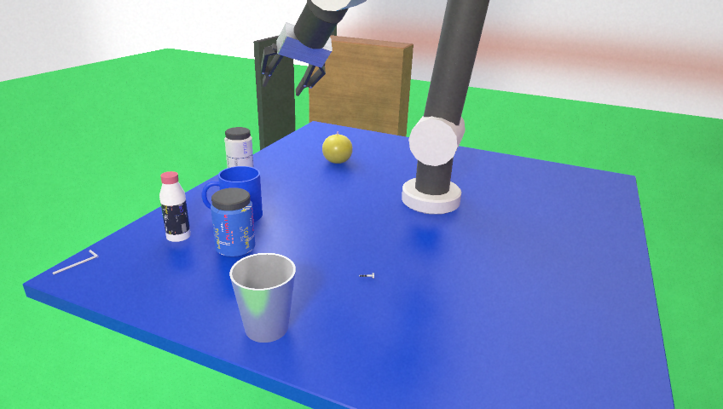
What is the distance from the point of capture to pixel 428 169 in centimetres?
107.4

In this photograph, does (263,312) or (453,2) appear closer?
(263,312)

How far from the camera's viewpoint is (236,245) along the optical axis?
35.32 inches

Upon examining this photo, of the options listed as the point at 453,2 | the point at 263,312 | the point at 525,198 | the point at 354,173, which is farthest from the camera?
the point at 354,173

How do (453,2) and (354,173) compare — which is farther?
(354,173)

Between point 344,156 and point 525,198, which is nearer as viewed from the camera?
point 525,198

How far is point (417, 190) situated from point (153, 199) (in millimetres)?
1988

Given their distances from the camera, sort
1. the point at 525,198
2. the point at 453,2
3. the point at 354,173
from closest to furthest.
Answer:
the point at 453,2, the point at 525,198, the point at 354,173

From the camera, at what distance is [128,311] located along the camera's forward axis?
0.769 metres

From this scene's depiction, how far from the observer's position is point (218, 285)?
83.5 cm

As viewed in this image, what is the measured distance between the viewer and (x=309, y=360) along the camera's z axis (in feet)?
2.269

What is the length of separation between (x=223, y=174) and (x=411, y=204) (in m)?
0.407

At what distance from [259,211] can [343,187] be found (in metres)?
0.241

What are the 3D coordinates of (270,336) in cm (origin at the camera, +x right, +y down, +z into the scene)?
(-13.1, 18.9, 71.4)

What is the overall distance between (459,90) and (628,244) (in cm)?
46.3

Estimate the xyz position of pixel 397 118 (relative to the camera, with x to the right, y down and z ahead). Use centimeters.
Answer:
(16.6, -39.2, 227.4)

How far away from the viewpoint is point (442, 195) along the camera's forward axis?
1.097m

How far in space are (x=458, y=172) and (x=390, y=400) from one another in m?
0.783

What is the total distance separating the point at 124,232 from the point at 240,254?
25.9 cm

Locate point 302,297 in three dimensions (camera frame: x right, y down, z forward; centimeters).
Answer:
(-9.7, 15.3, 81.4)

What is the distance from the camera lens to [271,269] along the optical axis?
0.746 meters

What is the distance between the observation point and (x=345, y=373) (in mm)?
671

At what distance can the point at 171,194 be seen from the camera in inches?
35.96
